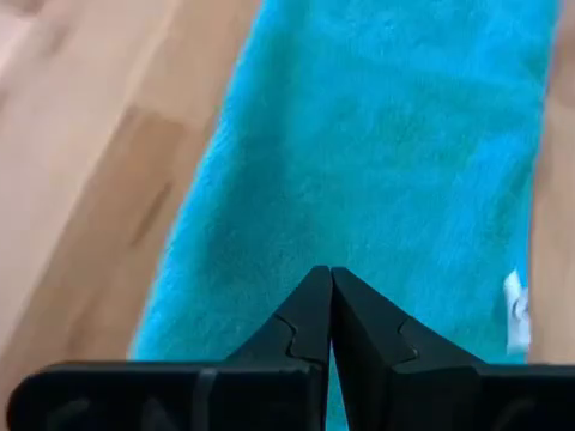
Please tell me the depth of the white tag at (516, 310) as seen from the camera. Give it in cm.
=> The depth is 15.7 cm.
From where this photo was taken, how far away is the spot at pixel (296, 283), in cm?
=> I'd say 14.2 cm.
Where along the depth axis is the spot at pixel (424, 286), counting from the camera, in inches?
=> The depth is 6.0 in.
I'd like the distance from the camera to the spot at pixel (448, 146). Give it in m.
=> It's roughly 0.171 m from the lens.
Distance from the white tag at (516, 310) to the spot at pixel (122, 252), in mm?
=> About 156 mm.
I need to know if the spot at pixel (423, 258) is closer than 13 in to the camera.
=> Yes
